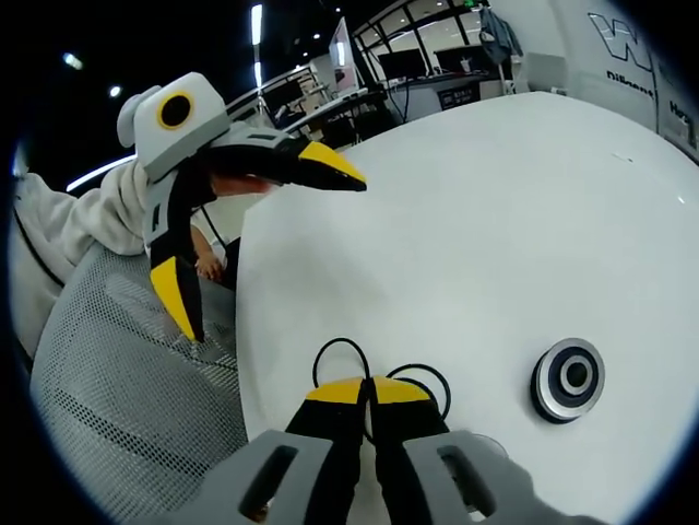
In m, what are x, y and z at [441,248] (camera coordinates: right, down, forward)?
(0.063, -0.016, 0.173)

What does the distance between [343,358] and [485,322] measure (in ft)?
0.301

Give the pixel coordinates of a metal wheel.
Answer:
(568, 378)

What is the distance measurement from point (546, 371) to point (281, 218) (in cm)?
36.0

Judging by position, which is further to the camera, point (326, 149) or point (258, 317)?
point (258, 317)

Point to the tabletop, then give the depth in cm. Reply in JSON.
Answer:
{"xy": [459, 219], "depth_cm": 18.8}

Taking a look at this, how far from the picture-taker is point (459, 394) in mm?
100

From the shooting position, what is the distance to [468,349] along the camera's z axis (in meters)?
0.115

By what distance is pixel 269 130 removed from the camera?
5.74 inches

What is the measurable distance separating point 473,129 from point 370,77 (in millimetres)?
446

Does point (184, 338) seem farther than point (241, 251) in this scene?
No

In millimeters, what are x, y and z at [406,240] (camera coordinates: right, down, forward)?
(39, -25, 195)

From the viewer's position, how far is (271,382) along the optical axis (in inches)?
5.77

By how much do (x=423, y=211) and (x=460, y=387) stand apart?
0.533ft

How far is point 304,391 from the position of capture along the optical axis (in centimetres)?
13.4

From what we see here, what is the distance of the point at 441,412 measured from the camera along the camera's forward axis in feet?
0.319

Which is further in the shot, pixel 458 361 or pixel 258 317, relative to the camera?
pixel 258 317

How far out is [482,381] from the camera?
99 mm

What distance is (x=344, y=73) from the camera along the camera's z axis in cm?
53.4
